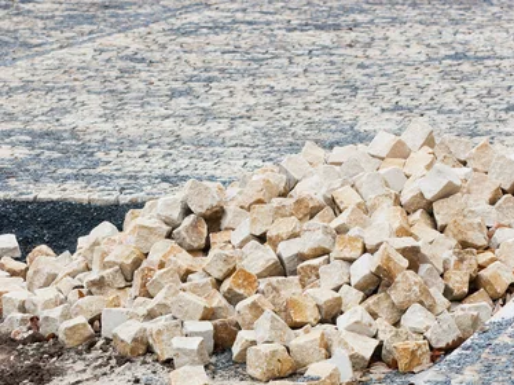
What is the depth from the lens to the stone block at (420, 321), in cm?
1717.2
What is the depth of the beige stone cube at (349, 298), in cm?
1759.4
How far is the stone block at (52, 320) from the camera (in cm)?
1907.8
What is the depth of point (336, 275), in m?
18.109
